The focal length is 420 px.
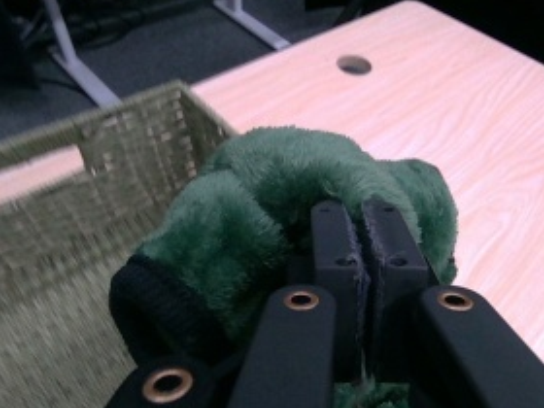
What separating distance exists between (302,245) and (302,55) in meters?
0.527

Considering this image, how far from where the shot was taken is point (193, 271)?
11.2cm

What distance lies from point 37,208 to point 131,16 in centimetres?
187.6

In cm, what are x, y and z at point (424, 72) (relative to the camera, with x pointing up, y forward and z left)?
(18.6, 57.8, -21.6)

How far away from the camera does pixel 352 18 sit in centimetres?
172.6

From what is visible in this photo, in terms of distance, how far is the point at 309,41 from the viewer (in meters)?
0.615

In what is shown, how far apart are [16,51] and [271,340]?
1.521 m

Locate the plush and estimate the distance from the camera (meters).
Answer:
(292, 206), 0.116 meters

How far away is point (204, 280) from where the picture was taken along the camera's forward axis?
112mm

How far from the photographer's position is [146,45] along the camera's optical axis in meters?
1.822

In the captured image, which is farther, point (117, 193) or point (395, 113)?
point (395, 113)

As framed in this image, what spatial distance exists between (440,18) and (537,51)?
0.947m

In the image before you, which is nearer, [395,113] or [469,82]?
[395,113]

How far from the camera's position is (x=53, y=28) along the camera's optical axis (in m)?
1.553

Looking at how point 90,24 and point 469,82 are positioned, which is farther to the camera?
point 90,24

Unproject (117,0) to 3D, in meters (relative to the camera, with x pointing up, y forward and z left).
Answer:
(0.942, 2.032, 0.709)

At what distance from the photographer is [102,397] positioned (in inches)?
11.85

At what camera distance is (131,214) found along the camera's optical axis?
15.73 inches
